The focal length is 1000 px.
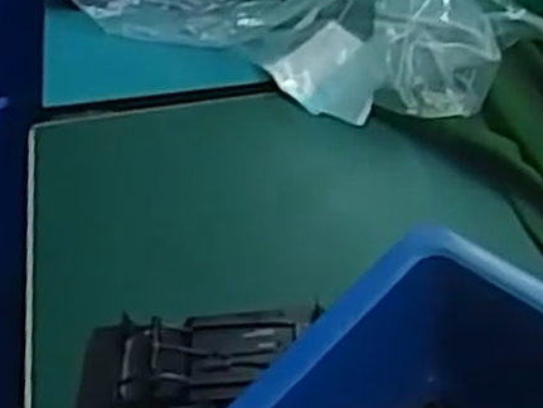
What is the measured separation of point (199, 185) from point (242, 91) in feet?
0.307

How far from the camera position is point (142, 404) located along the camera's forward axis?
24.28 inches

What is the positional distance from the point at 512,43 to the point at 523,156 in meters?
0.126

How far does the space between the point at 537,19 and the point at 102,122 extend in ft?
1.263

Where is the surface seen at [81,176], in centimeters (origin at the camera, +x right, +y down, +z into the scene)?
(-17.0, -2.5, 90.1)

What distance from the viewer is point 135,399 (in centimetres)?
61.7

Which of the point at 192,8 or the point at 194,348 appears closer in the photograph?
the point at 194,348

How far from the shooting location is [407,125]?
0.815 meters

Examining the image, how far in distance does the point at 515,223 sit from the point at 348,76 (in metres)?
0.200

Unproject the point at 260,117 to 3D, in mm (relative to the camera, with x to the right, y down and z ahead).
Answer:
(-10, -76, 873)

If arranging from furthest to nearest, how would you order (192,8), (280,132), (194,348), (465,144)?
(192,8) → (280,132) → (465,144) → (194,348)

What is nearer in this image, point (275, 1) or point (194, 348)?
point (194, 348)

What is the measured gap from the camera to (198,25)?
3.081ft

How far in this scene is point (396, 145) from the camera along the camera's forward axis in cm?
82.5

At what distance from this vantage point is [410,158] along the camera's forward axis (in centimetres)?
82.0

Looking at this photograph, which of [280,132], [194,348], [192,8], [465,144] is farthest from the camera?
[192,8]

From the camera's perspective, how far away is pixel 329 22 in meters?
0.899

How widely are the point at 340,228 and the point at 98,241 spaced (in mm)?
230

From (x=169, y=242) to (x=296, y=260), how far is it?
0.120m

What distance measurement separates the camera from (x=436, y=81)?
82.0cm

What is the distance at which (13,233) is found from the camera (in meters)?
1.194

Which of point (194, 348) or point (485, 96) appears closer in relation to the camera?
point (194, 348)

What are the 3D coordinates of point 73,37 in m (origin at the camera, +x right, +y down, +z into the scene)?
(-0.196, -0.166, 0.990)
